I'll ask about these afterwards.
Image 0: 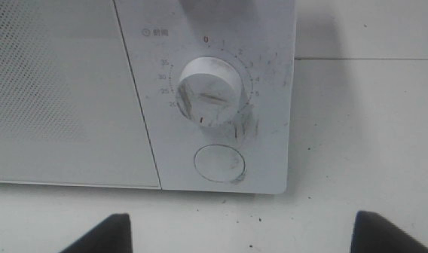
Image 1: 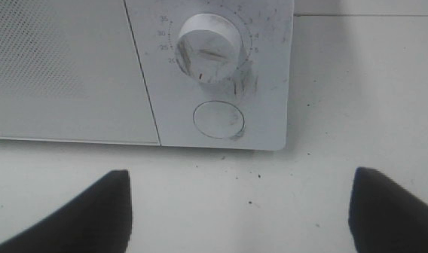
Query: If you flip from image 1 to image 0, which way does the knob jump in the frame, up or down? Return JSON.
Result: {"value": "down"}
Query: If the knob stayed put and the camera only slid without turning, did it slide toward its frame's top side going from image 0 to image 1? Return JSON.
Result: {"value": "no"}
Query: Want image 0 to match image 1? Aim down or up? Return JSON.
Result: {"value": "down"}
